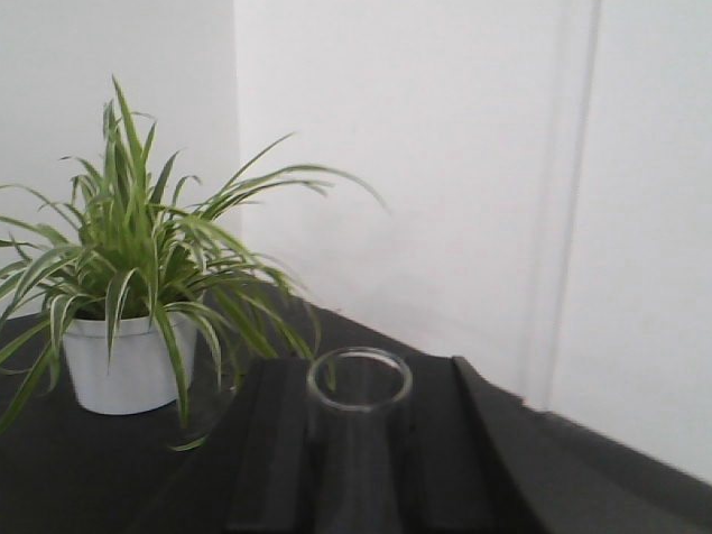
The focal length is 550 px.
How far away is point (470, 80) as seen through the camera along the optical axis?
0.720m

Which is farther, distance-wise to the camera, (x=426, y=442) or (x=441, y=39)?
(x=441, y=39)

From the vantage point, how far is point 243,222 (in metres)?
1.215

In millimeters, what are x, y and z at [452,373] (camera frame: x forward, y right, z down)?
(118, 20, 22)

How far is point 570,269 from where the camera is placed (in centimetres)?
66.6

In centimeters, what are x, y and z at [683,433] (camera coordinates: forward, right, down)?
(60.5, 35.0, 17.8)

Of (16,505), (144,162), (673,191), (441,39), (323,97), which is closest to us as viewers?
(16,505)

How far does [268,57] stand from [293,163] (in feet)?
0.672

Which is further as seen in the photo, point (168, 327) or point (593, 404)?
point (593, 404)

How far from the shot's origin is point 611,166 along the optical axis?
23.93 inches

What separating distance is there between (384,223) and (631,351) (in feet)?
1.322

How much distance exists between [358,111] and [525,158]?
0.312m

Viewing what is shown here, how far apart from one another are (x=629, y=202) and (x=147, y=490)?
57.8 cm

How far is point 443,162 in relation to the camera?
77.7 centimetres

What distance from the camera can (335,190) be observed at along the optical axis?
96.2cm

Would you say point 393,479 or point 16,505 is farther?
point 16,505

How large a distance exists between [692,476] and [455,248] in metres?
0.378

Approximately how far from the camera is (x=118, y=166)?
69.7 centimetres

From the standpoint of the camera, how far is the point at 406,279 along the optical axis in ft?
2.868

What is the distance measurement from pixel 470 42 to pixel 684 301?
1.308ft

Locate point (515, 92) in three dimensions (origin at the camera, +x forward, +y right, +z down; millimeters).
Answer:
(676, 195, -214)

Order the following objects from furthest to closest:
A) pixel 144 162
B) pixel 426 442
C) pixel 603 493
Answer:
pixel 144 162, pixel 426 442, pixel 603 493

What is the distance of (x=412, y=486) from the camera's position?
8.5 centimetres
